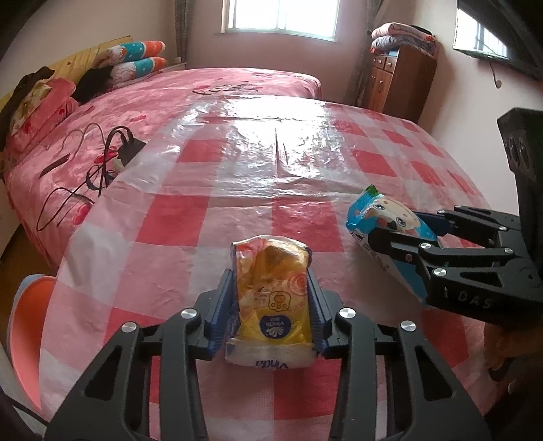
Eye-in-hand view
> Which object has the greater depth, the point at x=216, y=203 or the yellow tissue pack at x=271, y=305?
the point at x=216, y=203
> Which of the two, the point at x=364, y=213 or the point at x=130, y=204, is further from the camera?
The point at x=130, y=204 lies farther out.
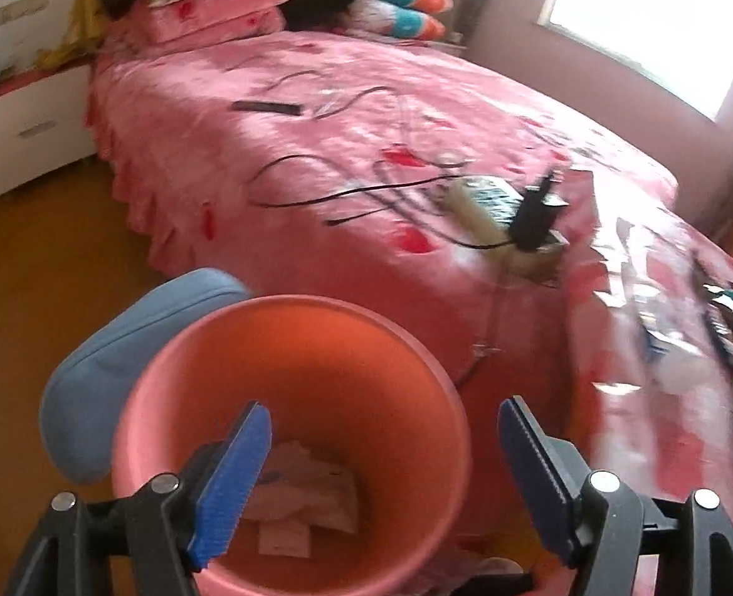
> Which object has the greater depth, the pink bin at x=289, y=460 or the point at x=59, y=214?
the point at x=59, y=214
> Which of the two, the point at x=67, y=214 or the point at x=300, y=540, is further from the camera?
The point at x=67, y=214 lies farther out.
